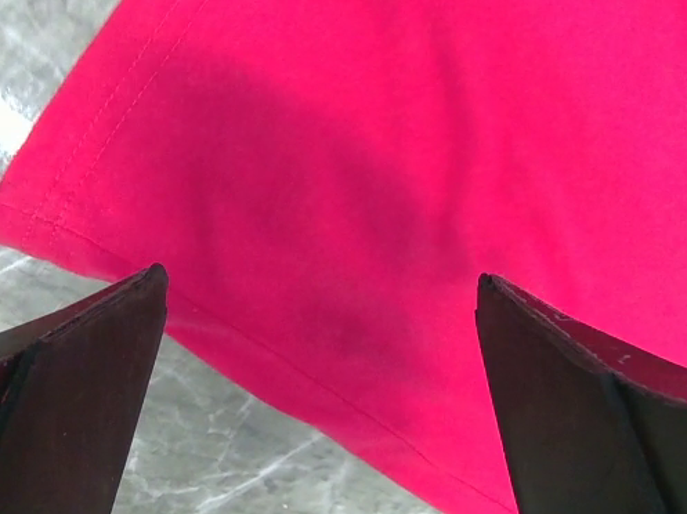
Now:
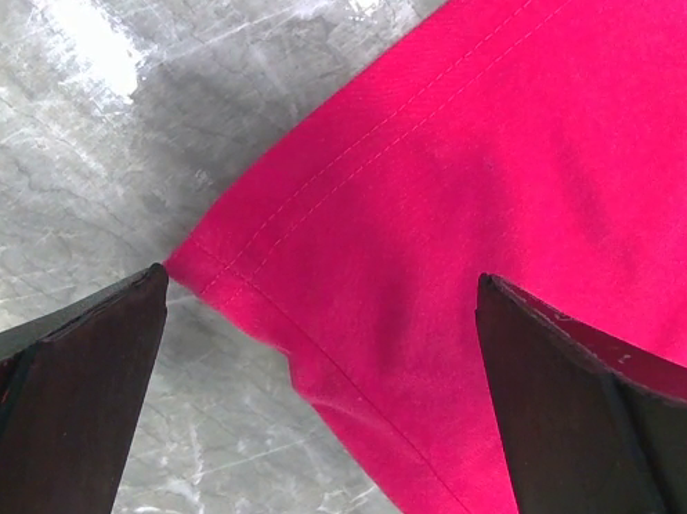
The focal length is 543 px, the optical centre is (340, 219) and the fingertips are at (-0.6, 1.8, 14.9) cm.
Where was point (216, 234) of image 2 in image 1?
[17, 189]
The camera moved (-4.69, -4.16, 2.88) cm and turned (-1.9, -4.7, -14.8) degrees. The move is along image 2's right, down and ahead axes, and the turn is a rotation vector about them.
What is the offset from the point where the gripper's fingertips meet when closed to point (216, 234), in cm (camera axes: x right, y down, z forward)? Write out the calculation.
Same point in image 1: (17, 189)
Lens distortion: small
Corrected for the turn = (17, 189) rotated by (1.9, 4.7, 14.8) degrees = (92, 100)
Parallax in y = 100 − 234 = -134 px
Pixels from centre = 100 − 219 = -119 px
Depth = (focal length × move down − pixels from centre × move ahead) / parallax = (543 × (-4.16) − (-119) × 2.88) / (-134) = (-2258.88 − (-342.72)) / (-134) = -1916.16 / (-134) = 14.3 cm
Right of the camera = (x − centre x) × depth / focal length = (216 − 340) × 14.3 / 543 = -3.3 cm
Down from the camera = (y − centre y) × depth / focal length = (234 − 219) × 14.3 / 543 = 0.4 cm
Offset = (right, down, depth) − fingertips = (-3.3, 0.4, 14.3) − (-0.6, 1.8, 14.9) = (-2.7, -1.4, -0.6) cm
Would closing now pinch that exact spot? maybe
